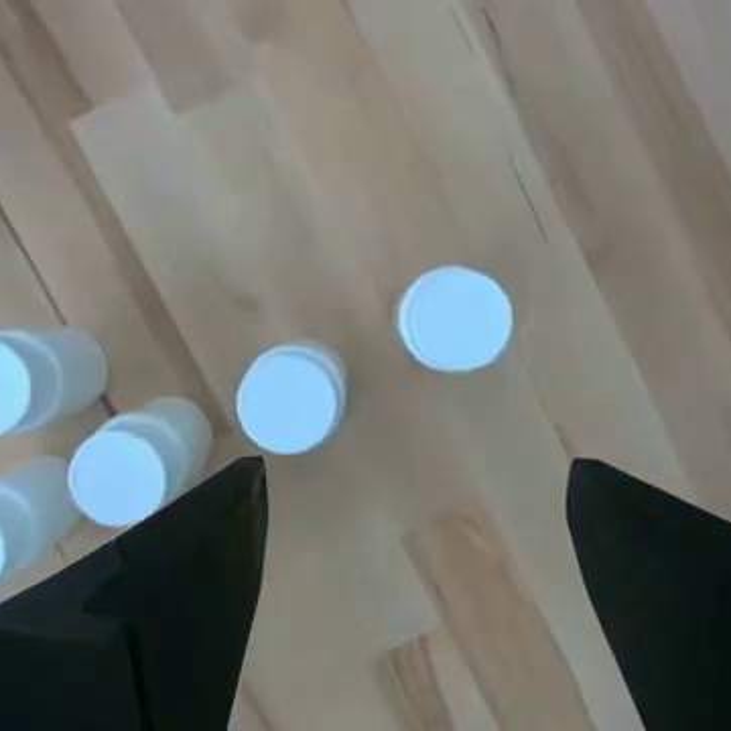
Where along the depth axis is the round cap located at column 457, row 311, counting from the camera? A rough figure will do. 229 millimeters.
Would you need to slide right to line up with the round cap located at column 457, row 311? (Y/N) Y.
